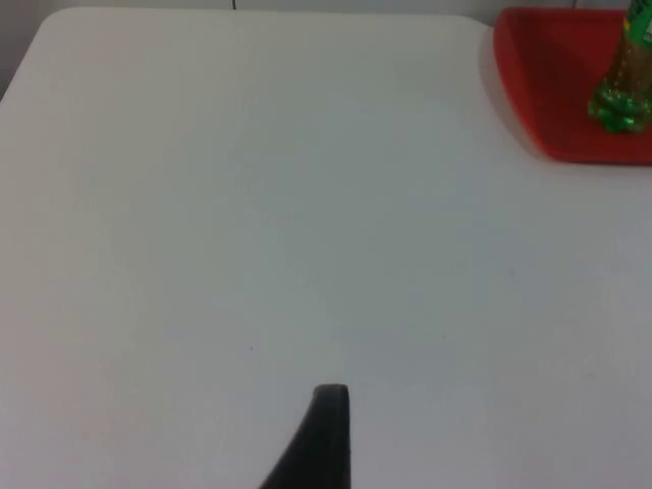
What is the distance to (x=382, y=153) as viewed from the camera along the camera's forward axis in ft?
1.946

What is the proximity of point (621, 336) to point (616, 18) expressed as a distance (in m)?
0.445

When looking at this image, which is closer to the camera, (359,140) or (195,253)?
(195,253)

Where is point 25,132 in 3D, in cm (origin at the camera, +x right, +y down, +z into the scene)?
(-28.7, -11.6, 59.6)

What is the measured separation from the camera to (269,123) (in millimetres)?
616

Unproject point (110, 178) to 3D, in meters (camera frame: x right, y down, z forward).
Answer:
(-0.195, -0.069, 0.559)

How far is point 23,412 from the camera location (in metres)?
0.415

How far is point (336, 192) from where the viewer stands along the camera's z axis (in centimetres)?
55.7

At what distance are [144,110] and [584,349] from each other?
1.497 feet

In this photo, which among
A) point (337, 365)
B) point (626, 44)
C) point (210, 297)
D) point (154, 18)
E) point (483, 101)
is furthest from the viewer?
point (154, 18)

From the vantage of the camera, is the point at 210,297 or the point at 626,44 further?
the point at 626,44

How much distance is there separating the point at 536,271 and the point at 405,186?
13.6 centimetres

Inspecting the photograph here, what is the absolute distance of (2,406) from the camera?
1.368 ft

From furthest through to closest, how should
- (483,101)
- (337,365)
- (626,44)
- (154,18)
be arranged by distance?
(154,18), (483,101), (626,44), (337,365)

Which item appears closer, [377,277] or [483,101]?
[377,277]

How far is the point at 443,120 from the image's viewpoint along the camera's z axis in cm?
62.6

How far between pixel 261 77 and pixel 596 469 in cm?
48.3

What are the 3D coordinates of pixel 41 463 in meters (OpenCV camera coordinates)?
(-0.180, 0.129, 0.393)

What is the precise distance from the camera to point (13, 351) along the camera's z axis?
444 mm

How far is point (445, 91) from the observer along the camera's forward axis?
0.658 metres

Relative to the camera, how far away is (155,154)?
1.909 feet

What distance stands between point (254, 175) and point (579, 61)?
39.2 cm

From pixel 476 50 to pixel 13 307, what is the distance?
53.9 centimetres
